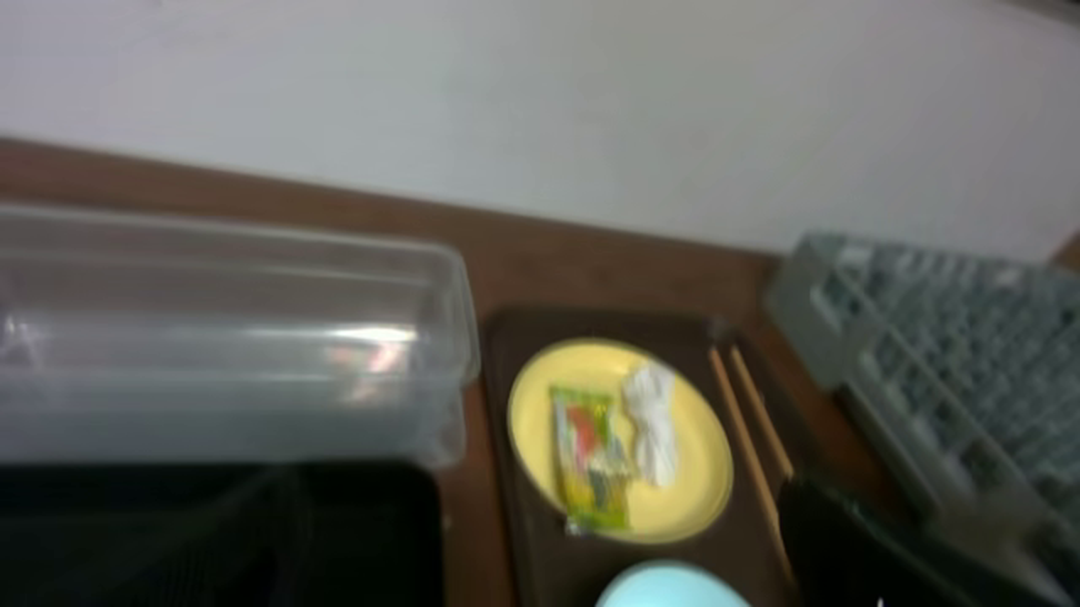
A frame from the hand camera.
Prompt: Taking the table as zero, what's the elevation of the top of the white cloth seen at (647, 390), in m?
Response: About 0.029 meters.

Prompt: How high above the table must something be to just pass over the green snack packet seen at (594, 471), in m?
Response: About 0.023 meters.

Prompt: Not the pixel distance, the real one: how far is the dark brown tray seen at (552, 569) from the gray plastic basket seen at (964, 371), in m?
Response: About 0.583 meters.

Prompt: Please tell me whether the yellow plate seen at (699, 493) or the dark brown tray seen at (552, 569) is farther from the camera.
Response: The yellow plate.

